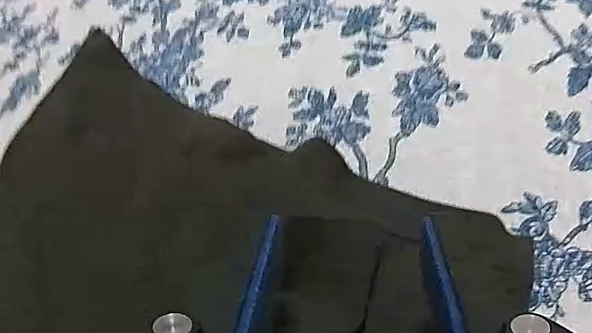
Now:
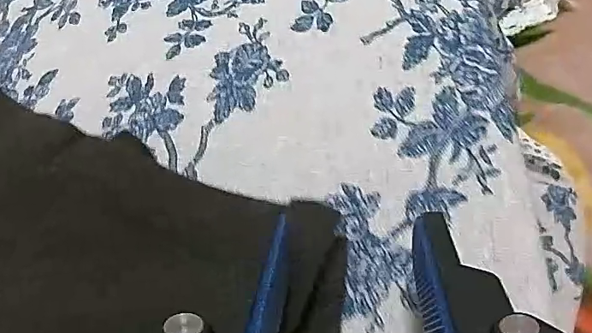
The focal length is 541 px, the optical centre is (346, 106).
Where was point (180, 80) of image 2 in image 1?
[364, 96]
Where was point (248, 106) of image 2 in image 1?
[432, 122]
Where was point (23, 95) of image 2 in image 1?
[194, 100]
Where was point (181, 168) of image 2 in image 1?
[372, 175]
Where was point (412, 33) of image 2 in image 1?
[573, 65]
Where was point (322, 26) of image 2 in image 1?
[493, 54]
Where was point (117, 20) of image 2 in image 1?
[290, 38]
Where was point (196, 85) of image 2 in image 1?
[379, 101]
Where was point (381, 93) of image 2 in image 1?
[551, 116]
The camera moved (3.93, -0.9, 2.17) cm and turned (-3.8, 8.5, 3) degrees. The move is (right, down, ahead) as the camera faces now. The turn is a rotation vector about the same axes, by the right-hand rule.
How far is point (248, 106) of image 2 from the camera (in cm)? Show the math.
Match in image 1: (432, 122)
Lens distortion: small
Without the rotation = (432, 122) rotated by (3.8, -8.5, -3) degrees = (351, 84)
Parallax in x = 351 - 248 = 103 px
Pixels from centre = 351 - 346 = 5 px
Depth = (focal length * move right - pixels from centre * move ahead) / parallax = (541 * 3.93 - 5 * 2.17) / 103 = (2126.13 - 10.85) / 103 = 2115.28 / 103 = 20.5 cm
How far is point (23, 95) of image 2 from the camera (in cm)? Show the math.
Match in image 1: (194, 100)
Lens distortion: too large to triangulate
Depth ~ 21.5 cm
